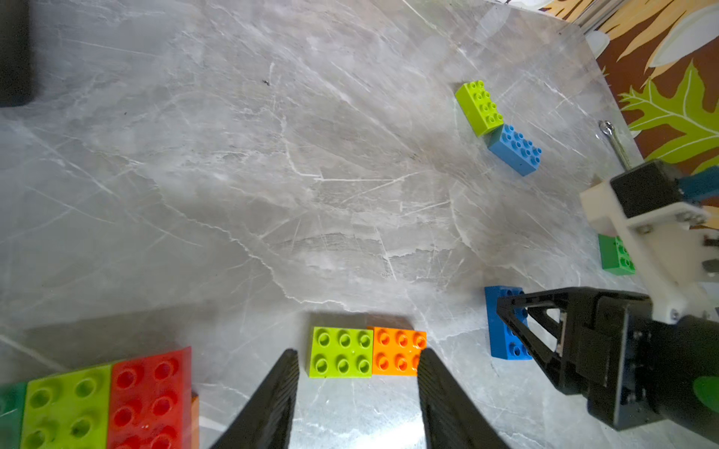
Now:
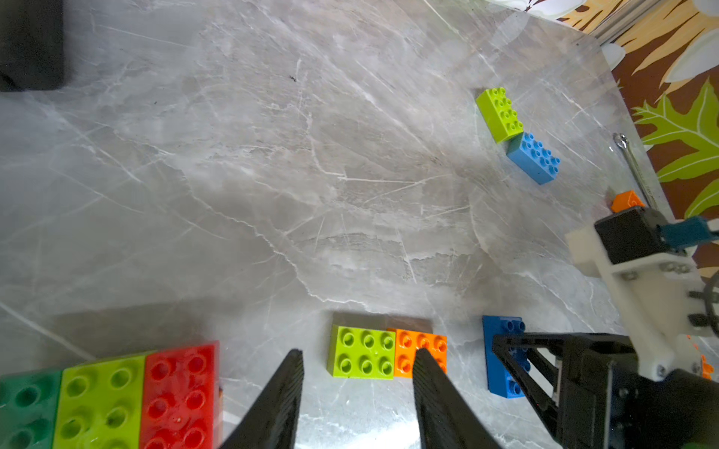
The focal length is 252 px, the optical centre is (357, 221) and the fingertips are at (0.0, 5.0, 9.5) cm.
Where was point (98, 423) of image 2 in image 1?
[63, 433]
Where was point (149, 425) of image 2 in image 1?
[115, 434]
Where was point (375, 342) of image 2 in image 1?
[351, 340]
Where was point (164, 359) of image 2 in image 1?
[130, 366]
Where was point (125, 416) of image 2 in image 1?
[90, 425]
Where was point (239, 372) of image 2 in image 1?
[214, 377]
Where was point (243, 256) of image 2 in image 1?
[218, 261]
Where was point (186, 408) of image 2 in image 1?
[153, 414]
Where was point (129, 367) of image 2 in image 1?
[94, 377]
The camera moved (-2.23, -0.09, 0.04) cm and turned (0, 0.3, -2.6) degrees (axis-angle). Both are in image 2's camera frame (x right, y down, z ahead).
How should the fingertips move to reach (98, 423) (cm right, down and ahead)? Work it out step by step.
Same point in image 1: (63, 433)
Lens distortion: small
Without the rotation = (63, 433) rotated by (0, -0.3, 2.6) degrees = (50, 421)
Shift in x = 50 − 98 = -48 px
Pixels from centre = 50 − 357 = -307 px
Depth = (focal length × move right − pixels from centre × move ahead) / shift = (252 × (-2.23) − (-307) × 0.04) / (-48) = (-561.96 − (-12.28)) / (-48) = -549.68 / (-48) = 11.5 cm
Right of the camera ≈ -11.9 cm
Down from the camera ≈ 8.6 cm
Offset = (right, down, depth) − fingertips = (-11.9, 8.6, 11.5) − (0.0, 5.0, 9.5) = (-11.9, 3.6, 2.0) cm
Between the fingers? no
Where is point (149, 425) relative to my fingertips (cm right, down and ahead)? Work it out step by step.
Same point in image 1: (115, 434)
Lens distortion: small
Without the rotation = (115, 434) rotated by (0, -0.3, 2.6) degrees = (103, 424)
Shift in x = 103 − 149 = -46 px
Pixels from centre = 103 − 357 = -254 px
Depth = (focal length × move right − pixels from centre × move ahead) / shift = (252 × (-2.23) − (-254) × 0.04) / (-46) = (-561.96 − (-10.16)) / (-46) = -551.8 / (-46) = 12.0 cm
Right of the camera ≈ -9.9 cm
Down from the camera ≈ 9.1 cm
Offset = (right, down, depth) − fingertips = (-9.9, 9.1, 12.0) − (0.0, 5.0, 9.5) = (-9.9, 4.1, 2.5) cm
Between the fingers? no
